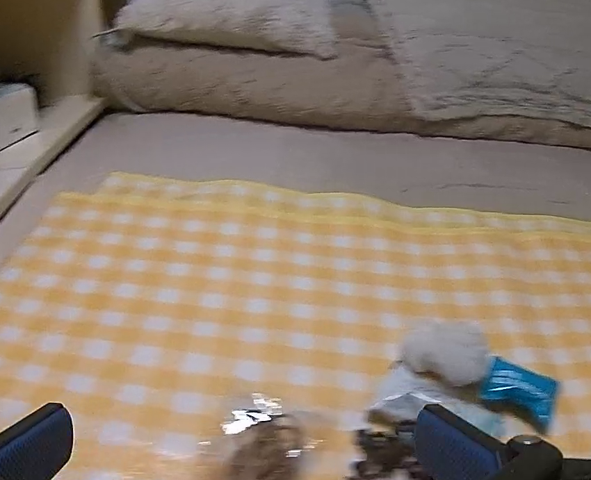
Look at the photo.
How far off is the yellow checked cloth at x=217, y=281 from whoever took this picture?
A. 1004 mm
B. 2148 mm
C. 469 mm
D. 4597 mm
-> C.
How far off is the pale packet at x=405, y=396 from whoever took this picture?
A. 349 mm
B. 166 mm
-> A.
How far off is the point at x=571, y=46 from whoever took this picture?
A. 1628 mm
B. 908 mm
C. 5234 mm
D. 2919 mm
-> B.
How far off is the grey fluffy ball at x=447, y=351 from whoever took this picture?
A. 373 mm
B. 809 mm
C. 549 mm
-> A.
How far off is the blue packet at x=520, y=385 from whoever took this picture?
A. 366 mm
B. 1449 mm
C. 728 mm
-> A.
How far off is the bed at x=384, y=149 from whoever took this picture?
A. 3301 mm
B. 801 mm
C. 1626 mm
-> B.
